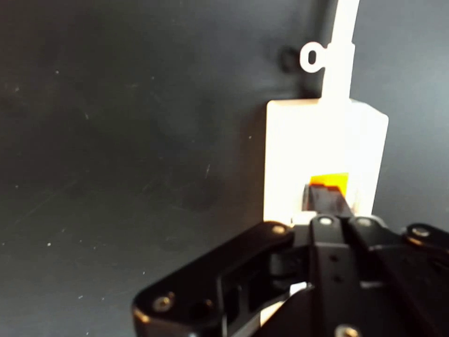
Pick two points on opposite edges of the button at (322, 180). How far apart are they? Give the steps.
Physical size ≈ 1.9 cm
Opposite edges: (310, 178), (346, 184)
Apparent size = √((346 − 310)² + (184 − 178)²) = 36 px
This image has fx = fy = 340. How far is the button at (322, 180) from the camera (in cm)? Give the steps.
Distance = focal length × physical size ÷ apparent size = 340 × 1.9 ÷ 36 = 17.9 cm
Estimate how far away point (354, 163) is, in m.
0.174
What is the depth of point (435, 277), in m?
0.091
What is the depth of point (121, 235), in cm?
19.1
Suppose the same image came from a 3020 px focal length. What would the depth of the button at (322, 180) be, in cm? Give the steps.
Distance = focal length × physical size ÷ apparent size = 3020 × 1.9 ÷ 36 = 159.4 cm
